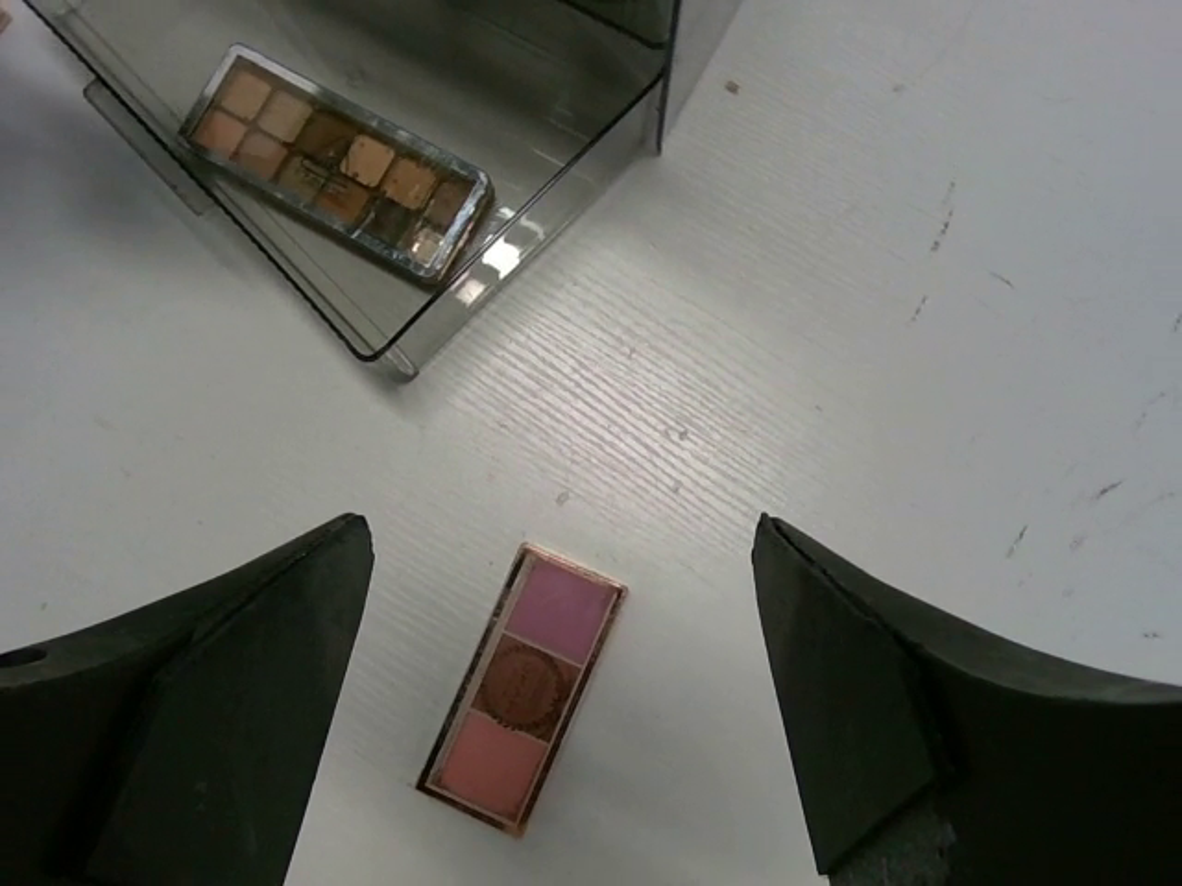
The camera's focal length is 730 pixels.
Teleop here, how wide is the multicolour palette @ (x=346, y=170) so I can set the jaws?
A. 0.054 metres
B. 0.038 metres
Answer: A
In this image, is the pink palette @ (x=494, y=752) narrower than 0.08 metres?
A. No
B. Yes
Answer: B
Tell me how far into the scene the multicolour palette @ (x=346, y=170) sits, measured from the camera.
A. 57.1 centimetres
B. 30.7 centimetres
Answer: B
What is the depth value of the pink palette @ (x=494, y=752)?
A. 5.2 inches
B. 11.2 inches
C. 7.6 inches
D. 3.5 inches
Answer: B
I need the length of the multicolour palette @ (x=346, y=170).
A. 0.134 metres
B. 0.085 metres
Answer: A
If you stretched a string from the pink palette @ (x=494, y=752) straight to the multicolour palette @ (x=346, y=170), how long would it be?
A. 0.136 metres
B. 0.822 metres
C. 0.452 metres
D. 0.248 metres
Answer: D
